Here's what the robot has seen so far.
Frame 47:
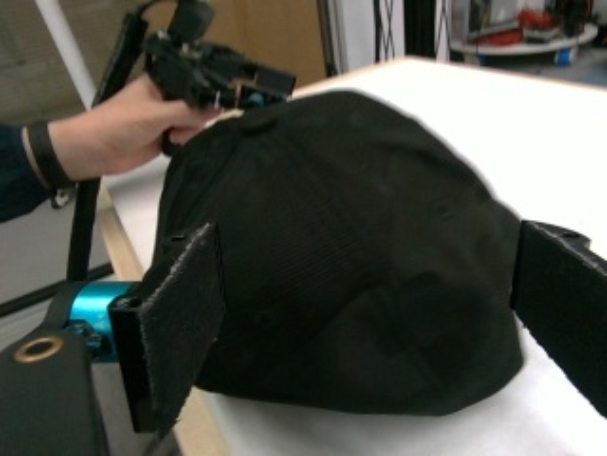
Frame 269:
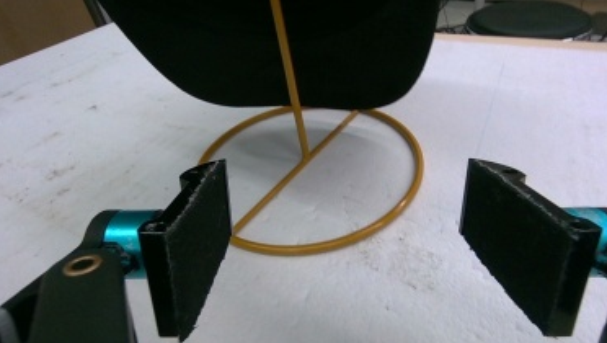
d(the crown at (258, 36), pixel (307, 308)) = 5.7 inches.
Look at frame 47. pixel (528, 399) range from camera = 6.9 inches.
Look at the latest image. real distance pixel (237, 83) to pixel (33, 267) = 6.3 inches.
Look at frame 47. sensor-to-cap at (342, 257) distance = 5.5 inches.
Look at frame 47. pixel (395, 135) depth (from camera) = 6.4 inches.
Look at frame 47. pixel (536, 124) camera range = 15.9 inches.
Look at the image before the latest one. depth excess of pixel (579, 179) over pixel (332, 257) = 6.7 inches.
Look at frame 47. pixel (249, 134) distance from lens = 6.6 inches.
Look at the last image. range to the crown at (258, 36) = 7.8 inches.
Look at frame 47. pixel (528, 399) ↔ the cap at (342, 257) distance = 4.5 inches.
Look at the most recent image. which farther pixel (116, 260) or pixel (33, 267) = Pixel (33, 267).
